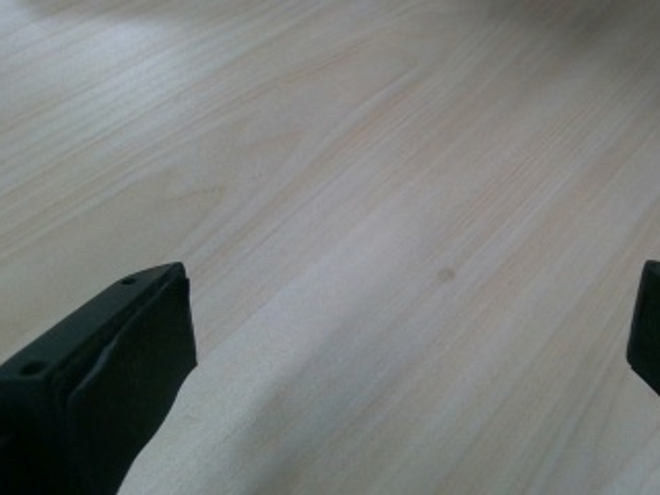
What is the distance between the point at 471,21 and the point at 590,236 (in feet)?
0.42

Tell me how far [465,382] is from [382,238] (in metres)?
0.06

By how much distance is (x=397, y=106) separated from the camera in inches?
7.84

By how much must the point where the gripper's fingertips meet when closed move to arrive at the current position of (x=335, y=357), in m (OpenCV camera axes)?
(-0.017, 0.031, 0.039)

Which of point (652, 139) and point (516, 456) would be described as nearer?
point (516, 456)

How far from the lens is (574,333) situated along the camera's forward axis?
0.506ft

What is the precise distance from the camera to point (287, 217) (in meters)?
0.17

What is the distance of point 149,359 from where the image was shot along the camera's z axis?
0.08 m

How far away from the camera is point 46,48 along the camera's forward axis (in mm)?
210

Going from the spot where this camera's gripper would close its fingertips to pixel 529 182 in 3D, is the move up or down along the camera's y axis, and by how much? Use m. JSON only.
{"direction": "up", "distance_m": 0.034}

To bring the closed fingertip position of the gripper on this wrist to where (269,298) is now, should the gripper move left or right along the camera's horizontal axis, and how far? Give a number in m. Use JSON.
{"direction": "left", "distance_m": 0.040}

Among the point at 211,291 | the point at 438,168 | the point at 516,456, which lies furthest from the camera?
the point at 438,168

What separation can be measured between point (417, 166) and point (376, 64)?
0.06m

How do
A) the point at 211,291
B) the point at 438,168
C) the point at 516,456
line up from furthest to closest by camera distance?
the point at 438,168 > the point at 211,291 > the point at 516,456

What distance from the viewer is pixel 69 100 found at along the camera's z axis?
0.647 ft

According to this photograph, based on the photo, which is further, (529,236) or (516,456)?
(529,236)

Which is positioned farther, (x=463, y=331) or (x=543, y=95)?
(x=543, y=95)

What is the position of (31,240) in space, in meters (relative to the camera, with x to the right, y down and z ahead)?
(-0.107, -0.003, 0.169)

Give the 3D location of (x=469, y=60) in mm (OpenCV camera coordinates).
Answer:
(68, -91, 213)

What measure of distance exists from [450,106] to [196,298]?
13.6cm

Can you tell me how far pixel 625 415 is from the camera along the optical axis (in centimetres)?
14.2

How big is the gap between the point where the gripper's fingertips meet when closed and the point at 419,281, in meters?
0.05

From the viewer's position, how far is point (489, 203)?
0.18 m

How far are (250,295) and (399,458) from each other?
7.3 cm

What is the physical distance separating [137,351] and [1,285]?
0.12 metres

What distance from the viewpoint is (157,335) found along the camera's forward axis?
81 mm

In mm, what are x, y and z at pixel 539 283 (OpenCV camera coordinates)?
(79, 14, 162)
